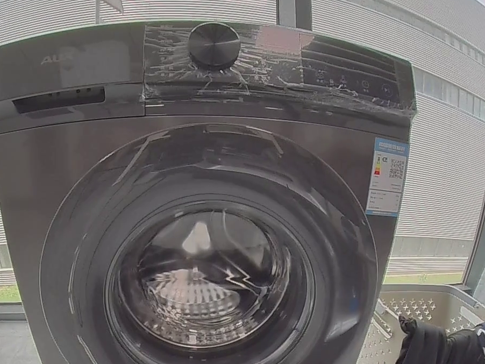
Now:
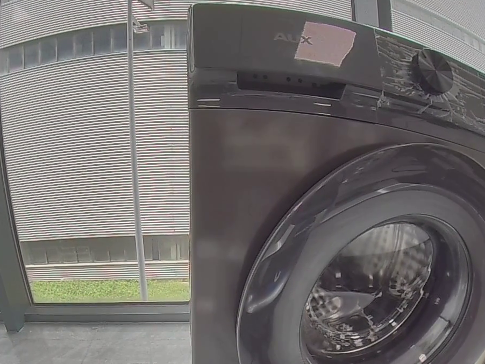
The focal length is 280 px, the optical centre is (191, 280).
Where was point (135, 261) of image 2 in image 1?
hidden
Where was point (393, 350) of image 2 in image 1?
[252, 346]
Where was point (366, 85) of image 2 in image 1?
[128, 81]
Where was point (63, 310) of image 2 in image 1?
[6, 309]
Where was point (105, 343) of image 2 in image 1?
hidden
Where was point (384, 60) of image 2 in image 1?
[150, 51]
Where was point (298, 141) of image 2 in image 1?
[69, 148]
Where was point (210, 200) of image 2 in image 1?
[11, 208]
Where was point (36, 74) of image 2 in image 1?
out of view
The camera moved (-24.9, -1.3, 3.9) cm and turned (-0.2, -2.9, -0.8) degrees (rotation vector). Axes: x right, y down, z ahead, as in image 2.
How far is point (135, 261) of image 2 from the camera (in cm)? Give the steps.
In image 1: hidden, so can't triangulate
Estimated depth ≈ 116.3 cm
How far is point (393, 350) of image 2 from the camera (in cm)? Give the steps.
In image 1: (252, 346)
Lens distortion: too large to triangulate
Estimated depth ≈ 45.1 cm
